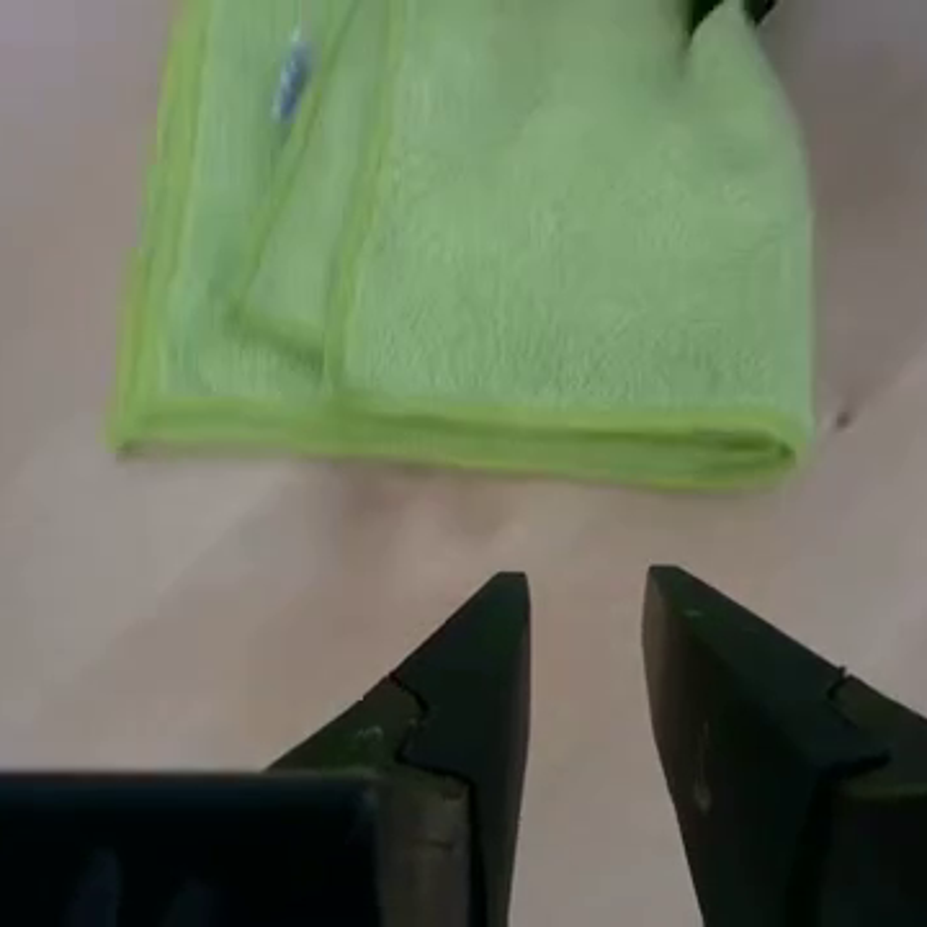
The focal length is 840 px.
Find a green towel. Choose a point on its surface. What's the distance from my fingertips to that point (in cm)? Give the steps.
Where the fingertips would meet: at (571, 618), depth ≈ 11.0 cm
Green towel: at (472, 274), depth ≈ 20.7 cm
Ahead = object depth - fingertip depth = 20.7 - 11.0 = 9.7 cm
Right of the fingertips ≈ -1.5 cm
Down from the fingertips ≈ -6.8 cm
Straight-line distance = sqrt(ahead^2 + right^2 + down^2) = sqrt(9.7^2 + (-1.5)^2 + (-6.8)^2) = 11.9 cm
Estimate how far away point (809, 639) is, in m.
0.207
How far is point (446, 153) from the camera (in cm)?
21.1
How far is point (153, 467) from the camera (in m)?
0.192
